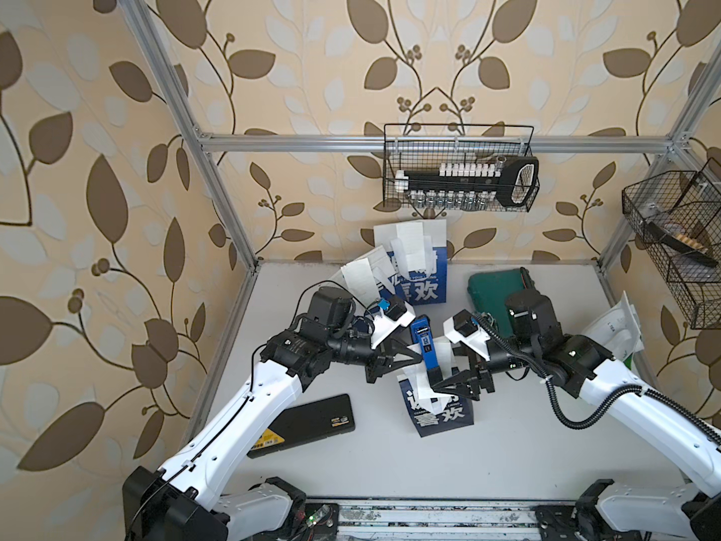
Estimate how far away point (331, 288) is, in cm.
59.8
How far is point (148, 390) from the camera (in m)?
0.79
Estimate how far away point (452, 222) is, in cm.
112.2
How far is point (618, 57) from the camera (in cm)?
80.0
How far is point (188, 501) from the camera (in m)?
0.39
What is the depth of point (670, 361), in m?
0.97
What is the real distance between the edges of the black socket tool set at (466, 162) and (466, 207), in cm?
10.8
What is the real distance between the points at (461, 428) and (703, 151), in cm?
84.7
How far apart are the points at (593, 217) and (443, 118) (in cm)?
55.9
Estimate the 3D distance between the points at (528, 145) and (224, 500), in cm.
95.0
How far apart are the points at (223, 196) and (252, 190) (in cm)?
8.1
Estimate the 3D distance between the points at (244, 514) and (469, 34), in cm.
95.7
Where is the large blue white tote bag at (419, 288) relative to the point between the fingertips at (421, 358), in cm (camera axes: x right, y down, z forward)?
1.1, -14.1, 38.4
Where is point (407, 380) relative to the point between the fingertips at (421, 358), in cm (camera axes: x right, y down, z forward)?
-2.7, 5.1, 5.0
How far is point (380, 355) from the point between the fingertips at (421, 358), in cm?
10.7
